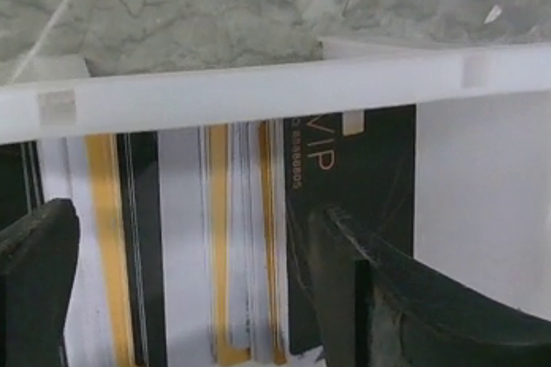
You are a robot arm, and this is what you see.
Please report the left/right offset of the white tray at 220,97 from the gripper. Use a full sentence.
The side offset from the fingertips to the white tray at 220,97 works out to 0.4 cm to the right.
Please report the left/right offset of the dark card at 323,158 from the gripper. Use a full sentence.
The side offset from the fingertips to the dark card at 323,158 works out to 3.6 cm to the right.
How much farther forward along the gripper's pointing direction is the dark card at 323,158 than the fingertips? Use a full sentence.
Counting only the direction the gripper points, the dark card at 323,158 is ahead of the jaw tips by 3.6 cm.
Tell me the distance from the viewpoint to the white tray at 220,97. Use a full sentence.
The white tray at 220,97 sits 12.4 cm from the camera.
